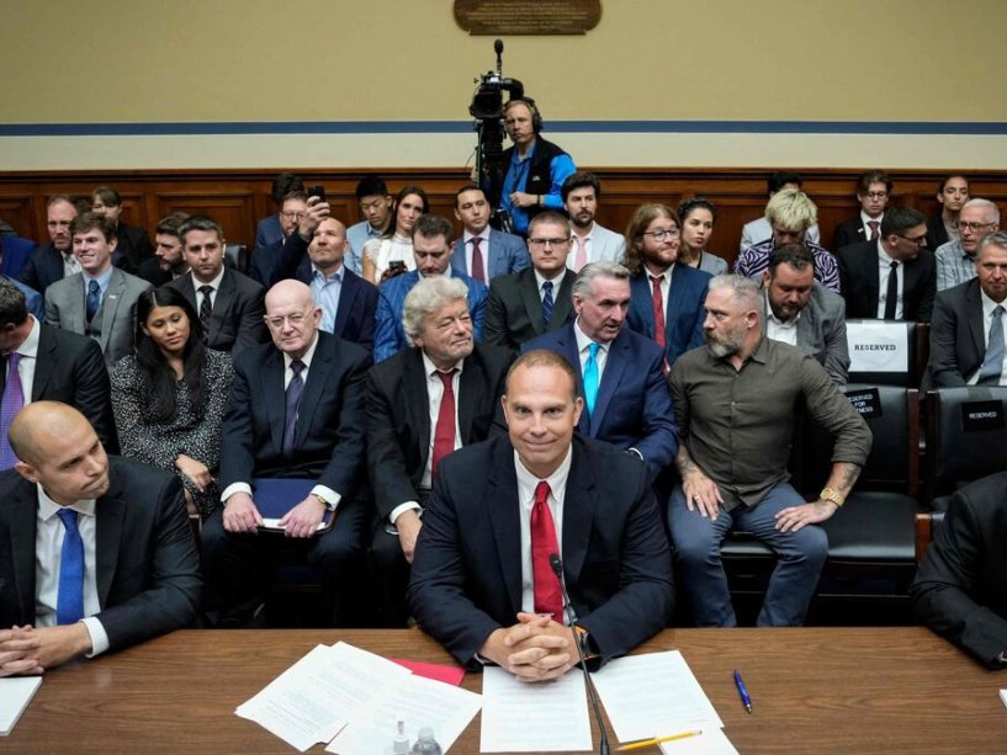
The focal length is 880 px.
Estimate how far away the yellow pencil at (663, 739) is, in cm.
163.7
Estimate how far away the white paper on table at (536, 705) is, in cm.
172.0
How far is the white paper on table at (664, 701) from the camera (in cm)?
176.6
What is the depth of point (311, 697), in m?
1.772
